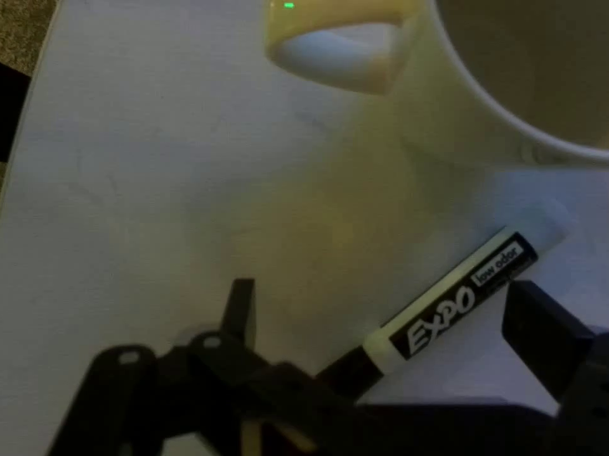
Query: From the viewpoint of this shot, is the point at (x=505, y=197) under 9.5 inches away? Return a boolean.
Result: true
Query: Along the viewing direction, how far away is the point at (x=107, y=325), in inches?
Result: I'd estimate 7.9 inches.
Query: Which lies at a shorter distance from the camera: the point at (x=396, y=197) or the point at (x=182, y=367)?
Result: That's the point at (x=182, y=367).
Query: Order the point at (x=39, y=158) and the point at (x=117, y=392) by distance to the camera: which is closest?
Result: Should be the point at (x=117, y=392).
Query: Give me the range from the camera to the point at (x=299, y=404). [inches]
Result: That's 3.4 inches.
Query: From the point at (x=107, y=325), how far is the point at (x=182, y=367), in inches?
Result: Looks like 4.2 inches.
